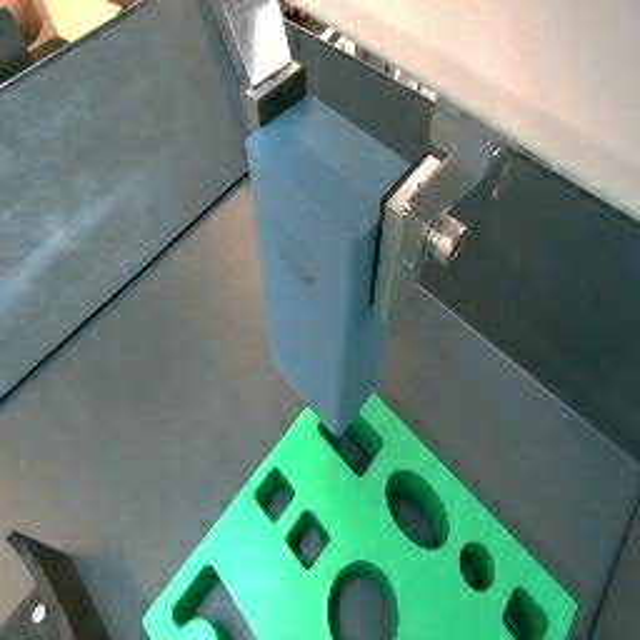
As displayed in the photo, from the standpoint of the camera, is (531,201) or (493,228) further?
(493,228)

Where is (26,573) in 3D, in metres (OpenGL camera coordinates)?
(-0.266, -0.177, -0.360)

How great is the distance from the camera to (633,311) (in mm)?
313

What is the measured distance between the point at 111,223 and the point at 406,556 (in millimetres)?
439

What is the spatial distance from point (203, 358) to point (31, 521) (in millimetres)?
202

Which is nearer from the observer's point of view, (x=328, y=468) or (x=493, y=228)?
(x=328, y=468)

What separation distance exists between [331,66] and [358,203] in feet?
1.216

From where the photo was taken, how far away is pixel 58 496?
39.0 centimetres

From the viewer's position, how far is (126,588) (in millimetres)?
351

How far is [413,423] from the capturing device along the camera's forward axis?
0.403m

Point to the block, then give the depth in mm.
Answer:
[321, 276], 136 mm

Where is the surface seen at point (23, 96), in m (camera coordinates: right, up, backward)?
(-0.314, 0.182, -0.419)

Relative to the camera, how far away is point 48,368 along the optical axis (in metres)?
0.455

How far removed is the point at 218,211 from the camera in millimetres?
552

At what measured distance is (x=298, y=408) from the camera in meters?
0.417

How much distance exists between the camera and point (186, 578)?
1.003 ft

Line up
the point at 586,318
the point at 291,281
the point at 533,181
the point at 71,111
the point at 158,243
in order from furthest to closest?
the point at 158,243 > the point at 71,111 > the point at 586,318 > the point at 533,181 > the point at 291,281

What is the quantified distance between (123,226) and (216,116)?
0.173 m
